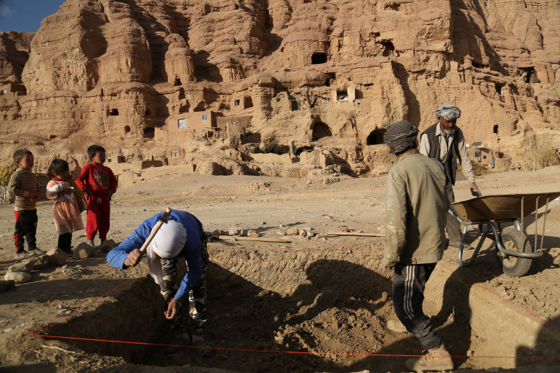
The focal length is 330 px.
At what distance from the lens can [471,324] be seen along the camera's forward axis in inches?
130

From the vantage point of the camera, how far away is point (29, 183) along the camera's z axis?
4.53 meters

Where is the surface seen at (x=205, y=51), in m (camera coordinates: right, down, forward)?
(-9.25, -16.77, 40.44)

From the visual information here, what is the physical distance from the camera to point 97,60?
3525 centimetres

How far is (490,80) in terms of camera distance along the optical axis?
102 ft

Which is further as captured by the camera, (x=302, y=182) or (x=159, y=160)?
(x=159, y=160)

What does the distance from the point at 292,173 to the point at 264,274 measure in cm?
1624

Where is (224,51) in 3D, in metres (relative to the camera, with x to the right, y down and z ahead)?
(-6.65, -16.22, 39.09)

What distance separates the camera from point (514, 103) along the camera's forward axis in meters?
31.0

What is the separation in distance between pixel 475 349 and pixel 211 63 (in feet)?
130

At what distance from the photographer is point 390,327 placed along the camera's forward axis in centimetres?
359

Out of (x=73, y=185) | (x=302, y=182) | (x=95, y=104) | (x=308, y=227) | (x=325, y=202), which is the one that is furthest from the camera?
(x=95, y=104)

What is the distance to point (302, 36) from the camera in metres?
33.0

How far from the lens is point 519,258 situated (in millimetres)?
3418

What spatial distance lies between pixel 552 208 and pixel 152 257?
699 cm

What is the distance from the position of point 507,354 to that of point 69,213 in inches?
212

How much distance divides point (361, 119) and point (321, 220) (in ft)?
70.7

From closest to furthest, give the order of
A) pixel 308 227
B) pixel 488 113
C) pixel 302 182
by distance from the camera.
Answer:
pixel 308 227
pixel 302 182
pixel 488 113

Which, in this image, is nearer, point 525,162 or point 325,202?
point 325,202

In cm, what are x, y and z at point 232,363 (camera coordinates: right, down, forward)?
(-44, 165, 304)

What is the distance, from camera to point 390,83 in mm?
27812

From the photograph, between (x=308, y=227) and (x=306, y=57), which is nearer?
(x=308, y=227)

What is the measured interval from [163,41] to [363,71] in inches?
1004
